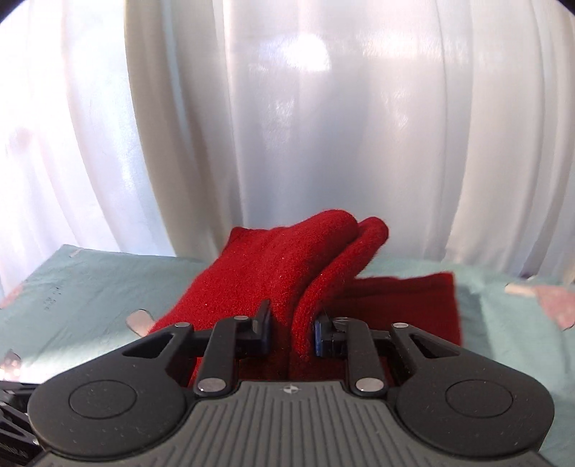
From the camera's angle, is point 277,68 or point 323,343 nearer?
point 323,343

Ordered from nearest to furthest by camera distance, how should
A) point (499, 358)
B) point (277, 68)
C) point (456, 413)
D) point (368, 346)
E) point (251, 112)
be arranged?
point (456, 413) < point (368, 346) < point (499, 358) < point (277, 68) < point (251, 112)

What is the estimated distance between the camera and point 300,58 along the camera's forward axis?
318mm

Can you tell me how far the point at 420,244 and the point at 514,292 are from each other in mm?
195

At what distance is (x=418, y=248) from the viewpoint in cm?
44.3

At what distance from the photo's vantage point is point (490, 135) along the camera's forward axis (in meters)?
0.30

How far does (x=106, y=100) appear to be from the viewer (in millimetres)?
369

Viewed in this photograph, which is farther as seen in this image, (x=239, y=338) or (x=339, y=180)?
(x=339, y=180)

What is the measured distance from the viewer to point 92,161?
0.45 meters

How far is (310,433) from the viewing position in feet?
0.14

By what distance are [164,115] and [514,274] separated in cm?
70.8

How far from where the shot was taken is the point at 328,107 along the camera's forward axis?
35.4 cm

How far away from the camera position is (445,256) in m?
0.44

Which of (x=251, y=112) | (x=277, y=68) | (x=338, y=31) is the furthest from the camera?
(x=251, y=112)

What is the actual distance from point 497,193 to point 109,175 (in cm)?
73.8

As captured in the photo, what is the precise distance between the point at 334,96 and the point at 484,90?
230 millimetres

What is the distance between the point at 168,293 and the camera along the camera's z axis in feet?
1.24

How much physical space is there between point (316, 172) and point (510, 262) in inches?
15.95

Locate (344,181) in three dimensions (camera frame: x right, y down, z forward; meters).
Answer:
(0.082, -0.098, 0.411)

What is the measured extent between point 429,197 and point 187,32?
0.48 m

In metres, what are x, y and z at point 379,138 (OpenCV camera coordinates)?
(0.128, -0.155, 0.362)

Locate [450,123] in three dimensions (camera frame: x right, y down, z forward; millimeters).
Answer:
(231, -176, 316)

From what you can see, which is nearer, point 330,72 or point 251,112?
point 330,72
